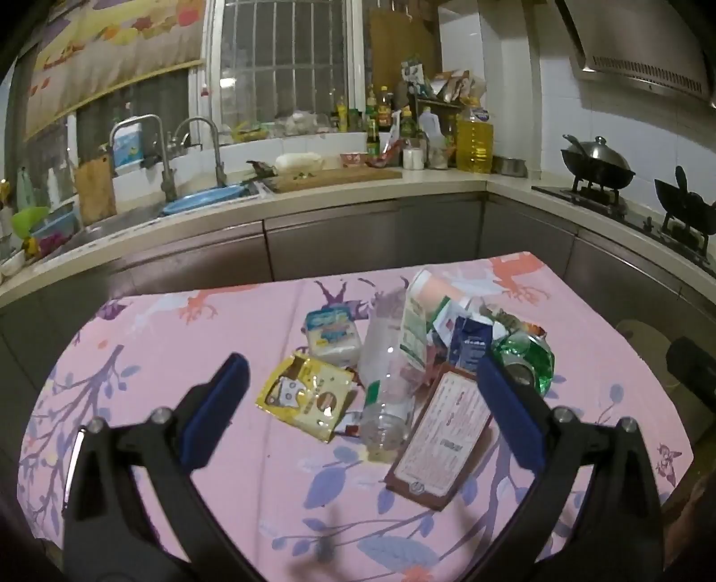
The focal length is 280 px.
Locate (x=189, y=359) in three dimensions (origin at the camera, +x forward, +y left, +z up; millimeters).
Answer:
(334, 251, -111)

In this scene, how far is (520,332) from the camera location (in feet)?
0.99

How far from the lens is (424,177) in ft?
2.79

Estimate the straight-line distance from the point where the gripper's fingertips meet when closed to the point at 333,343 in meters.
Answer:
0.19

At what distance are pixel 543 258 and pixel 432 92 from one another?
86.7 cm

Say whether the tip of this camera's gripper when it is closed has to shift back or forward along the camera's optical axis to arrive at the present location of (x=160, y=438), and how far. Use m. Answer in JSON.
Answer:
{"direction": "back", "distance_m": 0.078}

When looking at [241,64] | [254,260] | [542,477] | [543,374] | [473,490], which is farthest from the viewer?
[241,64]

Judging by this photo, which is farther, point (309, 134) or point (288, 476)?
point (309, 134)

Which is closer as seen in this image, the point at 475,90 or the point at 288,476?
the point at 288,476

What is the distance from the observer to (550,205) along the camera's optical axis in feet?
2.17

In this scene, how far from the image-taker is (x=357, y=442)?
0.24m

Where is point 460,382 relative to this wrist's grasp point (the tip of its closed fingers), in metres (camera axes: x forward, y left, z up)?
(0.068, -0.078, -0.044)

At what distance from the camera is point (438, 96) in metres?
1.02

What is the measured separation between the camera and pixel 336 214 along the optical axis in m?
0.69

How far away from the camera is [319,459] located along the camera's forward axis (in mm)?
225

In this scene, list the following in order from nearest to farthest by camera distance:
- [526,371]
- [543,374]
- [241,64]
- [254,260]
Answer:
[526,371]
[543,374]
[254,260]
[241,64]

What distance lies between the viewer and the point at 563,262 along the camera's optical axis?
668 millimetres

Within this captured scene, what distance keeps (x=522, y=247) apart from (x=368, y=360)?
0.77 metres

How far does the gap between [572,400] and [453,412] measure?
201mm

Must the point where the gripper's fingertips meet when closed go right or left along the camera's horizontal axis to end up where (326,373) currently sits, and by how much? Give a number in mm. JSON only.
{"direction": "left", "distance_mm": 37}

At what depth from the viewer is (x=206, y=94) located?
2.603ft

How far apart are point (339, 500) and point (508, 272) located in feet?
1.65

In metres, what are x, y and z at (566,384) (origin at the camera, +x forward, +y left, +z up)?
(0.267, -0.266, -0.132)

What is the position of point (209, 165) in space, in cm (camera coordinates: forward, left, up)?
(89.5, 60.2, 46.0)

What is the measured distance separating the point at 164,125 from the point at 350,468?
1.28 m

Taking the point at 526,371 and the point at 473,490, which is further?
the point at 526,371

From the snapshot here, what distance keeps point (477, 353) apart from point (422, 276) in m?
0.15
